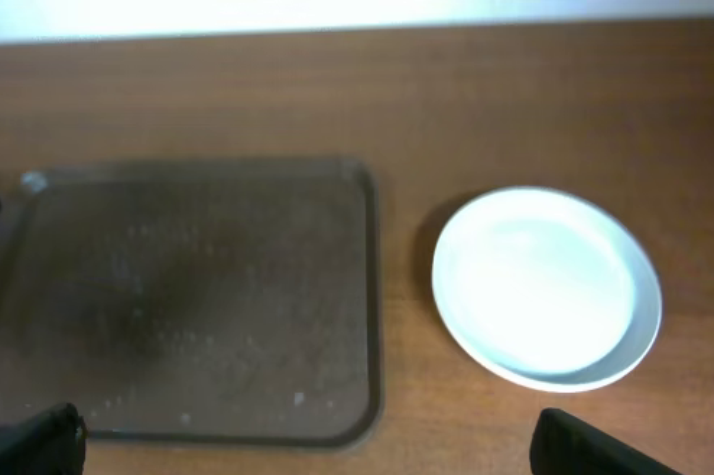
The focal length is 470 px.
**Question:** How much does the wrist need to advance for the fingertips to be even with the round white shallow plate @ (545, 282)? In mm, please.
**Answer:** 306 mm

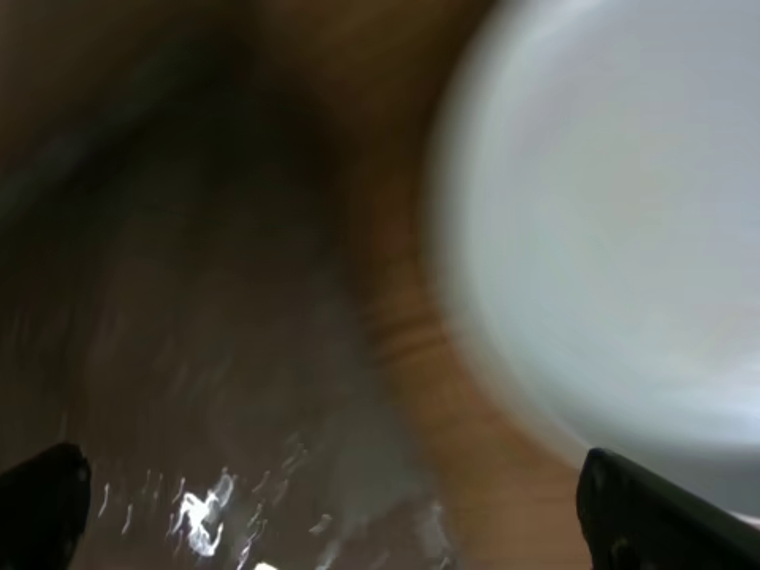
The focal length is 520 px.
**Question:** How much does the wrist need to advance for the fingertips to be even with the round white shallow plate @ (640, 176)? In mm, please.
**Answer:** 102 mm

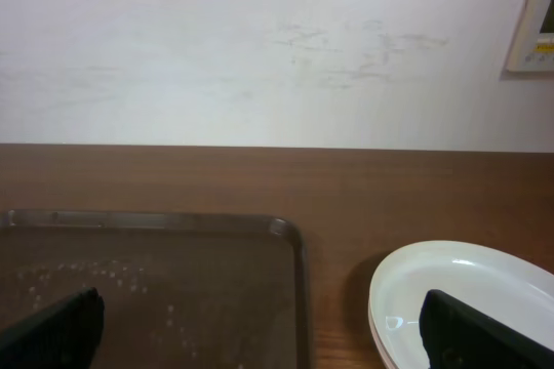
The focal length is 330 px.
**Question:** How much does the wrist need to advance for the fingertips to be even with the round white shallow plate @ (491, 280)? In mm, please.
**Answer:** 177 mm

